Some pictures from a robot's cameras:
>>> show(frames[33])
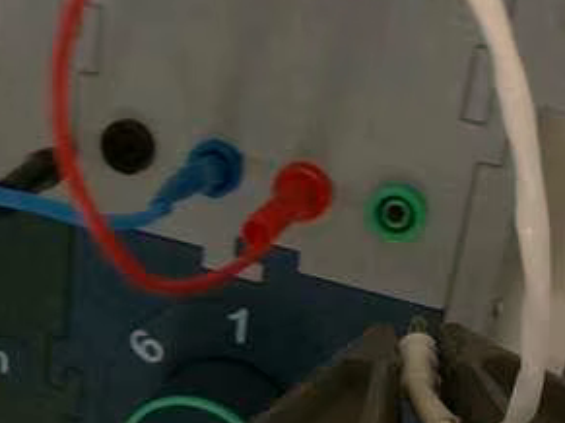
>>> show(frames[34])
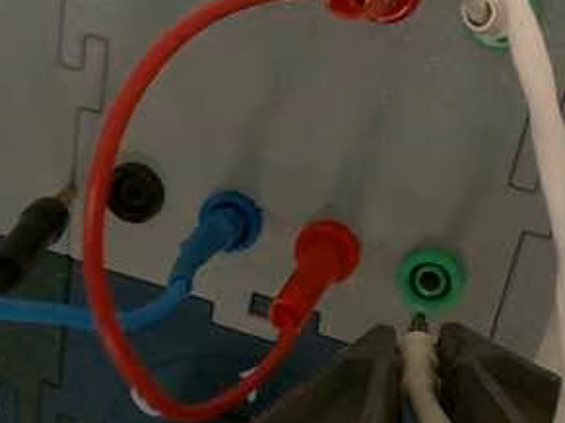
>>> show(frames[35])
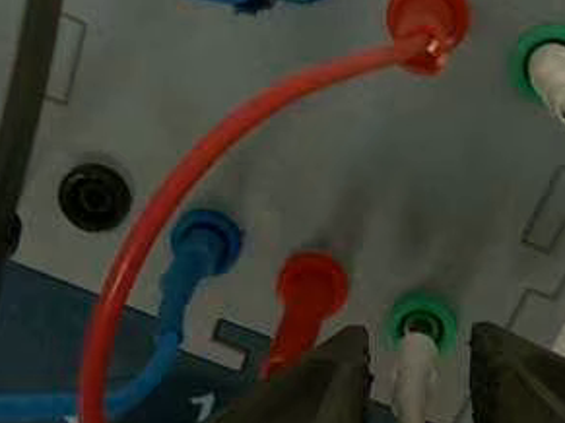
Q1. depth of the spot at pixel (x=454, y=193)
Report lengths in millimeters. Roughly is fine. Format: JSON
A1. {"value_mm": 137}

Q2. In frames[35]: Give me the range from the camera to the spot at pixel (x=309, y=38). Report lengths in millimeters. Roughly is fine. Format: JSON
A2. {"value_mm": 132}

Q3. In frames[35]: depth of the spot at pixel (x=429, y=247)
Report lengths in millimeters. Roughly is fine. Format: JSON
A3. {"value_mm": 141}

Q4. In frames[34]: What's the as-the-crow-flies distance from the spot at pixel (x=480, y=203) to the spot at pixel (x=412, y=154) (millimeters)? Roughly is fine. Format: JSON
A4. {"value_mm": 16}

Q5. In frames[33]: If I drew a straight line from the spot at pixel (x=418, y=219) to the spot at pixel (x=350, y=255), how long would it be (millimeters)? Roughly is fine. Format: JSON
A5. {"value_mm": 19}

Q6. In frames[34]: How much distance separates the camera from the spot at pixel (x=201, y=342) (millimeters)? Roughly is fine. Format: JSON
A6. {"value_mm": 187}

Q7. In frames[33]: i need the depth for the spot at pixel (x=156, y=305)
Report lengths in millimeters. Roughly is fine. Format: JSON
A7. {"value_mm": 208}

